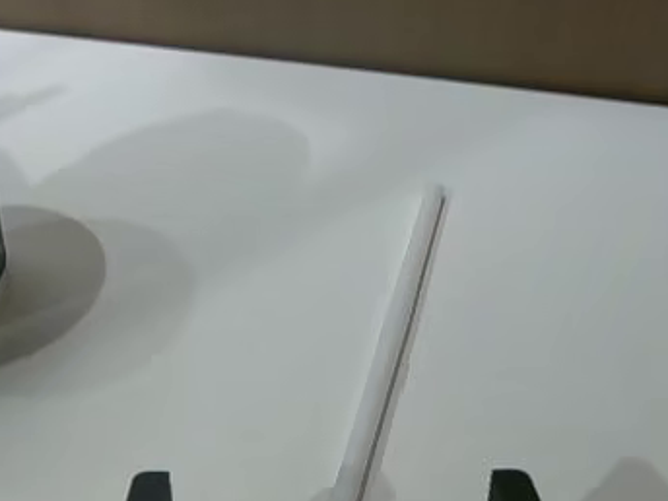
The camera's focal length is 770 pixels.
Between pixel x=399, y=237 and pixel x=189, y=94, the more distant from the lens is pixel x=189, y=94.
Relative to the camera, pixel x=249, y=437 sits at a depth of 24 cm.
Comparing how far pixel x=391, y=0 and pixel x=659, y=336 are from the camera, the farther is pixel x=391, y=0.
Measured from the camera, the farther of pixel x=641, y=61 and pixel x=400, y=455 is pixel x=641, y=61.
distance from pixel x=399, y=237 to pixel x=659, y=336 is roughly 10 cm
